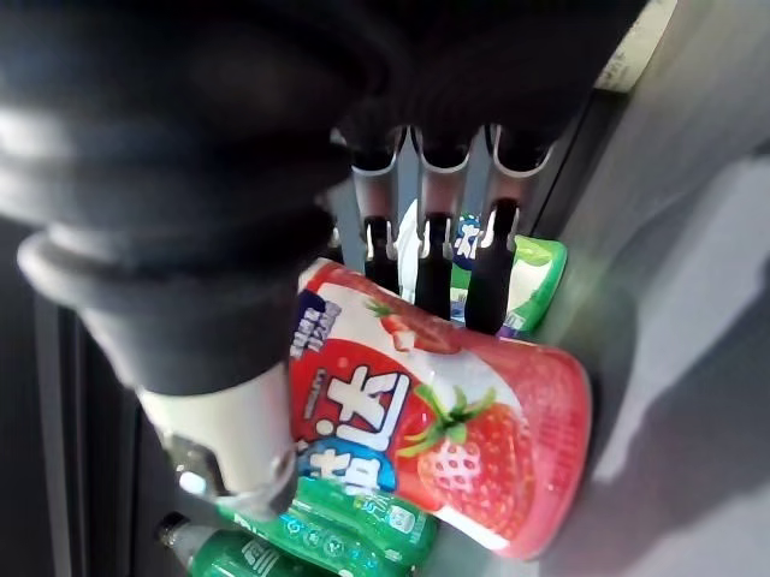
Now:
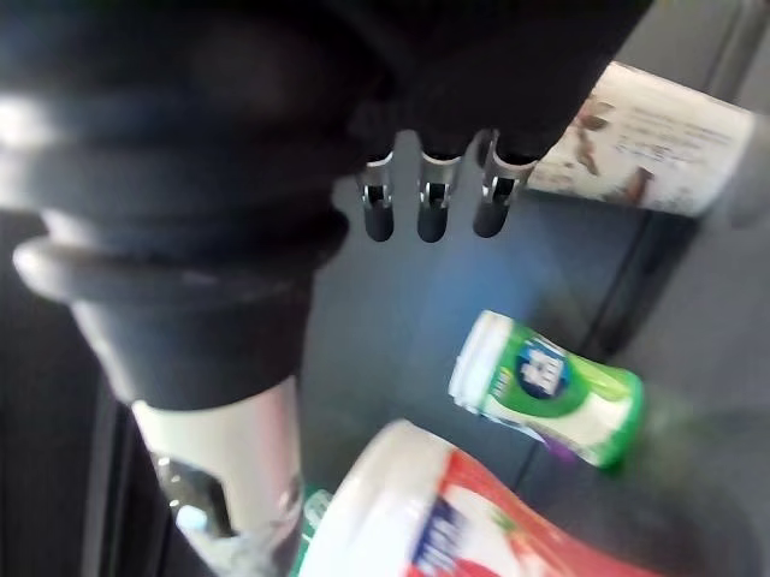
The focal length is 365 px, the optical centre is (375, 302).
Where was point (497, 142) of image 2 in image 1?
on the gripper
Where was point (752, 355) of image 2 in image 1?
[656, 181]
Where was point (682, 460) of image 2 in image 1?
[591, 298]
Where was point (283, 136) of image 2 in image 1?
on the gripper
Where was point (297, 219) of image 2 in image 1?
on the gripper
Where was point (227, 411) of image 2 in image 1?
on the gripper
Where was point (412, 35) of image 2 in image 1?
on the gripper
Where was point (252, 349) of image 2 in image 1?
on the gripper
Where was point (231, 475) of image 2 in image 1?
on the gripper
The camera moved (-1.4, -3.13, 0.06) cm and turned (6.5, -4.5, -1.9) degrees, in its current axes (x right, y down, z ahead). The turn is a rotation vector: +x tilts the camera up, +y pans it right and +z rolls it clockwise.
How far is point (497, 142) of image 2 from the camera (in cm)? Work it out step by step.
Match in image 1: it moves with the camera, so can't triangulate
Depth by eye ≈ 11.0 cm
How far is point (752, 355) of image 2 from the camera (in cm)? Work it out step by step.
Match in image 1: (656, 181)
Lens distortion: small
Corrected for the turn = (656, 181) rotated by (-6.5, 4.5, 1.9) degrees = (698, 229)
Shift in y = 229 − 355 = -126 px
Pixels from centre = 229 − 302 = -73 px
Depth = (focal length × move down − pixels from centre × move ahead) / shift = (365 × (-3.13) − (-73) × 0.06) / (-126) = (-1142.45 − (-4.38)) / (-126) = -1138.07 / (-126) = 9.0 cm
